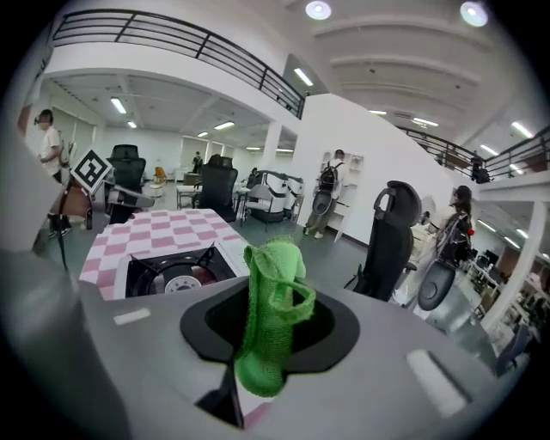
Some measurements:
Where along the depth axis is pixel (265, 155), counting from the camera (metres)?
Answer: 3.08 metres
Quick sanity check: pixel (368, 241) more than 1.1 metres out from the camera?
Answer: yep
Find the distance between pixel (274, 129) and the camera. (Unit: metres)
Answer: 2.85 metres
the depth at pixel (282, 210) (metres)?
Answer: 2.94 metres
Which is further off, pixel (348, 231) or pixel (351, 251)?
Answer: pixel (348, 231)
What is the distance between the camera and pixel (299, 204) (metres)?
Answer: 2.99 metres
